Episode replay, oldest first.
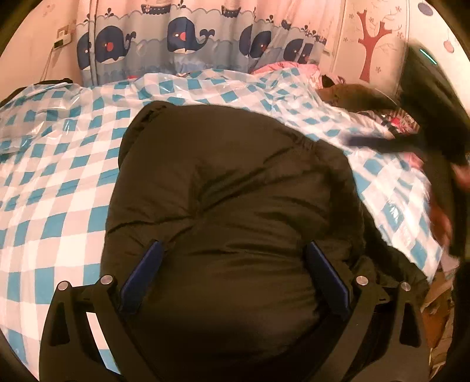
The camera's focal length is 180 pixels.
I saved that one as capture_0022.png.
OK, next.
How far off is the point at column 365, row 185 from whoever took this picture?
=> 31.6 cm
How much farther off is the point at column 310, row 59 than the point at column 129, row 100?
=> 51.6 cm
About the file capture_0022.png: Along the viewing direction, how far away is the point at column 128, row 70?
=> 70.9 cm
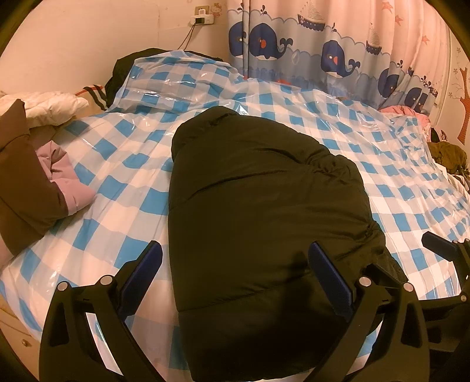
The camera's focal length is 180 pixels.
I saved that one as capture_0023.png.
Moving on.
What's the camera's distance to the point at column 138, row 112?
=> 50.6 cm
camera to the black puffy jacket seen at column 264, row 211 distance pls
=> 15.3 cm
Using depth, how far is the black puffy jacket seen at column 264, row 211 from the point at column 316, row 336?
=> 11.1 cm
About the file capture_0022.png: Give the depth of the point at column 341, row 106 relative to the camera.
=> 86.6 cm
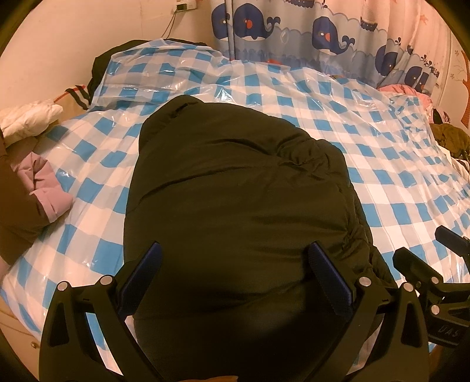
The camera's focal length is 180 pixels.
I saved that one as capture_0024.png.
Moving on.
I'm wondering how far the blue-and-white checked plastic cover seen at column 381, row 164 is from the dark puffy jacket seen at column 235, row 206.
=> 50.2 cm
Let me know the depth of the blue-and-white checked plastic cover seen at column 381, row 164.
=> 38.7 cm
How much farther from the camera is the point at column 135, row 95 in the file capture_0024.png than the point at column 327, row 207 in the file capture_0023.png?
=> 30.4 cm
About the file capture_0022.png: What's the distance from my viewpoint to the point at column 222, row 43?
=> 79.4 cm
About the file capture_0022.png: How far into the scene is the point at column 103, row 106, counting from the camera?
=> 51.1 cm
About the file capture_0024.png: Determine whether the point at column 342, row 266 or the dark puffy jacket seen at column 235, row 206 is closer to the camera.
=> the point at column 342, row 266
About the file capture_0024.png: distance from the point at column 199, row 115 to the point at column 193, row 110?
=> 1.7 cm
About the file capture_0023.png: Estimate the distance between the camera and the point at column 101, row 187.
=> 29.5 cm
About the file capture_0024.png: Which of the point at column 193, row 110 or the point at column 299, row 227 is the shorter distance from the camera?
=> the point at column 299, row 227
